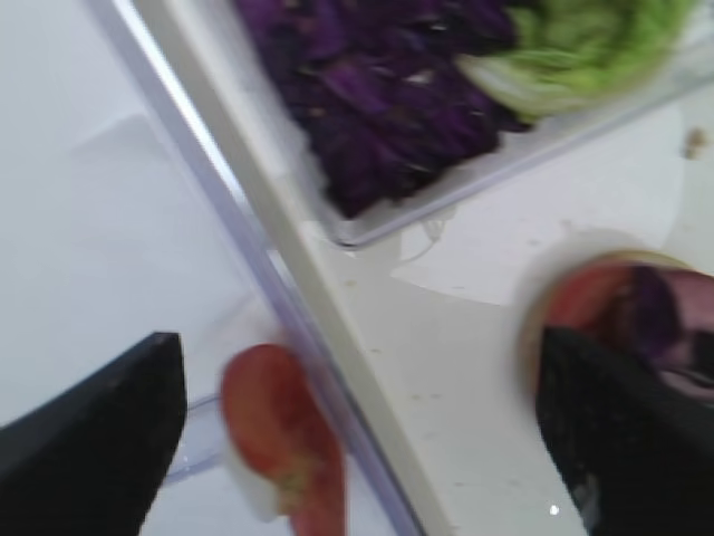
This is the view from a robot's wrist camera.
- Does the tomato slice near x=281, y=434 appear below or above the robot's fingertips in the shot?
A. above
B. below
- B
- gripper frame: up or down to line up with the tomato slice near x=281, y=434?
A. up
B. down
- B
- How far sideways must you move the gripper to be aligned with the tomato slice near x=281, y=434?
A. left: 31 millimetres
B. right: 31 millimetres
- A
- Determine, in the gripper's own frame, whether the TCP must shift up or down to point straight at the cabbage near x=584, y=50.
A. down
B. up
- B
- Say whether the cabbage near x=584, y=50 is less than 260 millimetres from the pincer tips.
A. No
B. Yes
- B
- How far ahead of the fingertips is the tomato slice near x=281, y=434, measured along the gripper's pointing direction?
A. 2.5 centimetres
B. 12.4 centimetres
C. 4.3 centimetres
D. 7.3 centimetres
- D
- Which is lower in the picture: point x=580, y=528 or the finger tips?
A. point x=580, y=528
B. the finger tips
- A
